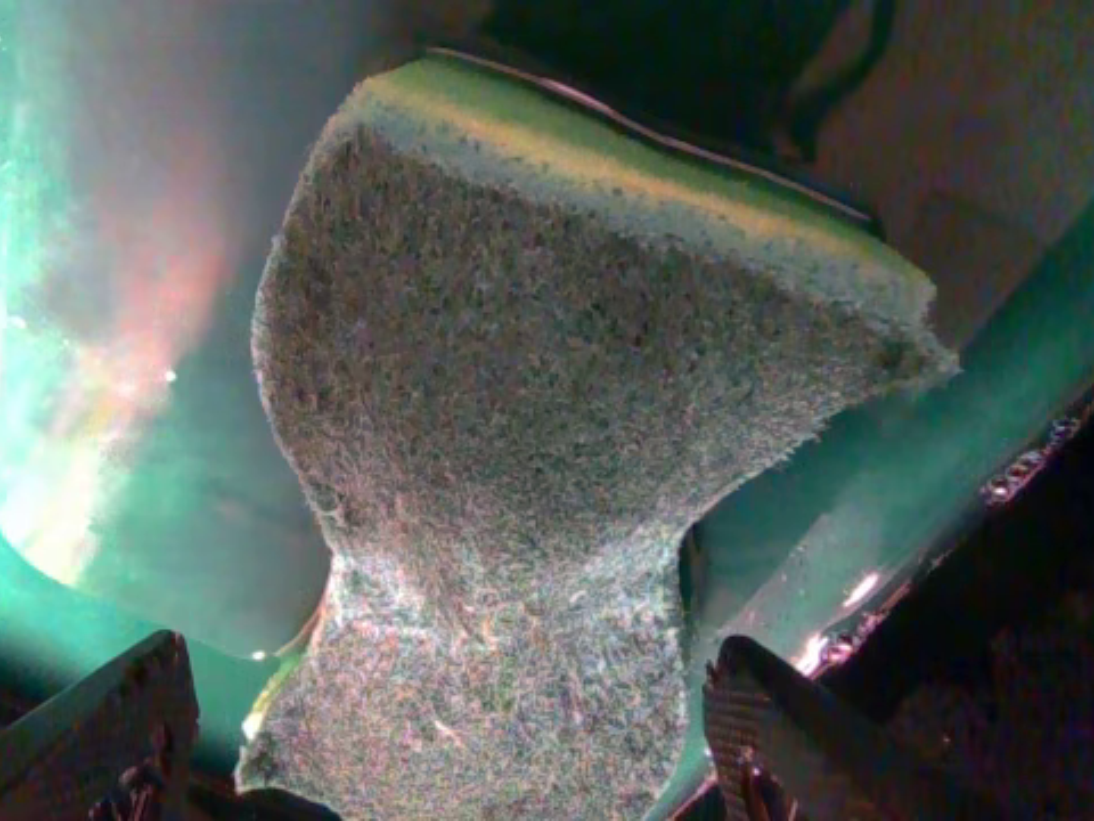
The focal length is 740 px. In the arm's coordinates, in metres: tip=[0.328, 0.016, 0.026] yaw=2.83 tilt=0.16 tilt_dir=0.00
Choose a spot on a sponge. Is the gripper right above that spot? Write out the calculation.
Sponge: at (568, 327)
Where the gripper would land: (450, 633)
Gap right in the image ≈ 0.012 m
Gap up in the image ≈ 0.049 m
Image right, in the arm's axes = (cos(yaw), sin(yaw)) = (cos(2.83), sin(2.83)) = (-0.952, 0.307)
Image up, in the arm's axes = (-sin(yaw), cos(yaw)) = (-0.307, -0.952)
Move = gap right · image right + gap up · image up = 0.012 · (-0.952, 0.307) + 0.049 · (-0.307, -0.952) = (-0.026, -0.043) m
Goal = tip + move = (0.328, 0.016) + (-0.026, -0.043) = (0.302, -0.027) m
Distance to move = √((-0.026)² + (-0.043)²) = 0.050 m
Lined up (within 0.02 m)? 0.050 ≥ 0.02, so no
